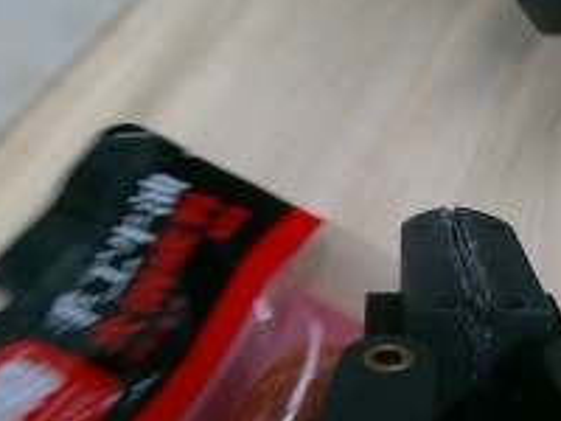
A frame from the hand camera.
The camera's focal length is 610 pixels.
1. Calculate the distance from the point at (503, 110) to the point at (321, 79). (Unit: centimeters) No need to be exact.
roughly 6 cm
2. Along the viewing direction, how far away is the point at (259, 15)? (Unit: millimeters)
That's 211 mm.
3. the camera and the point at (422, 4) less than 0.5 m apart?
Yes.
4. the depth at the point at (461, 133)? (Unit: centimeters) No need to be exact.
That's 19 cm.
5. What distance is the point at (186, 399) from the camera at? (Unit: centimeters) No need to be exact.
Roughly 14 cm from the viewpoint.
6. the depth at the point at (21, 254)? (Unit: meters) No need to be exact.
Somewhere near 0.17 m.
